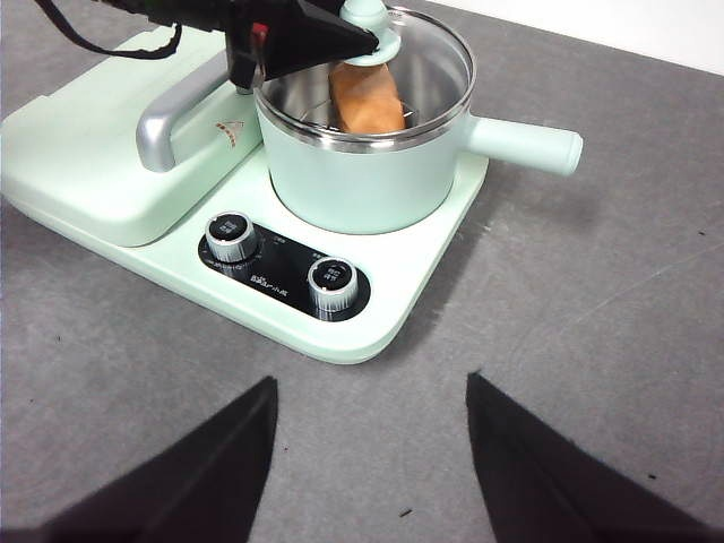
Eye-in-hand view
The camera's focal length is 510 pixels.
The range from the camera to the grey tabletop at (612,341) is 39.9 centimetres.
The real-world distance between the grey tabletop at (612,341) and the orange-brown wrinkled potato at (365,100) is approximately 26.2 centimetres.
The camera depth at the orange-brown wrinkled potato at (365,100) is 35.6 centimetres.
When pixel (2,199) and pixel (506,94) are compared by distance to the camera, the closer is pixel (2,199).
The direct distance between pixel (100,239) and pixel (419,399) works out to 25.9 centimetres.
In the real scene, pixel (506,94) and pixel (631,411) are separated by 38.6 centimetres, point to point.
Looking through the camera, pixel (419,399) is about 36.6 centimetres away.
The image puts pixel (284,279) at a depth of 35.7 centimetres.
